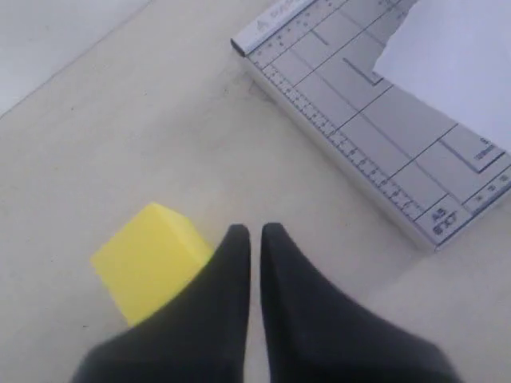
My fingers reach the paper located at x=448, y=55 once I move 5.7 inches to the right, 2.0 inches up and 7.2 inches forward.
Distance from the fingertips to the yellow cube located at x=158, y=251: 6.0 inches.
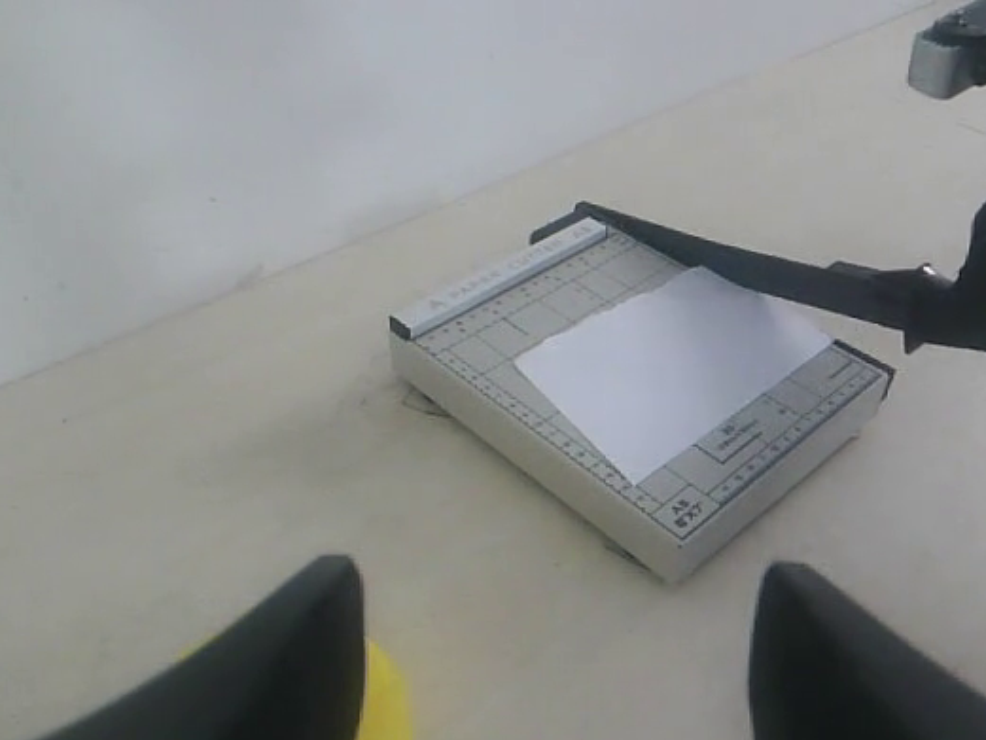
Distance from the fingertips to the paper located at x=648, y=373: 15.3 inches.
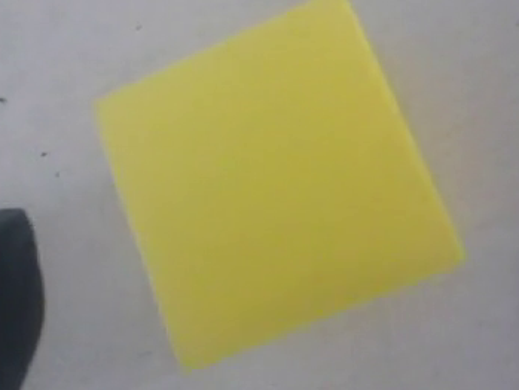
Distance from the fingertips to the yellow cube located at x=281, y=203: 0.9 inches.
